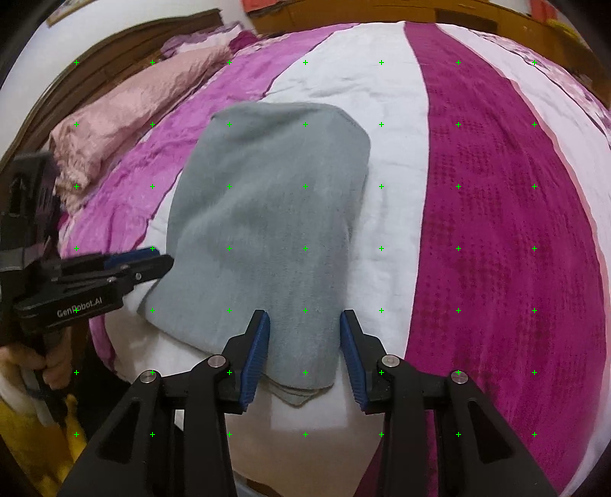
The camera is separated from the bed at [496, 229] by 11.6 centimeters.
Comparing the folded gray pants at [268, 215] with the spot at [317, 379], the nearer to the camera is the spot at [317, 379].
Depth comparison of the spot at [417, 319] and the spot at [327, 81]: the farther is the spot at [327, 81].
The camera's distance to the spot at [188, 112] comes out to 47.1 centimeters.
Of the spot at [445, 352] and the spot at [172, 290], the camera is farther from the spot at [172, 290].
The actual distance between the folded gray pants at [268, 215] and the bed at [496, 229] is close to 14.5 centimeters.
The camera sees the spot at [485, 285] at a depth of 10.4 centimeters.
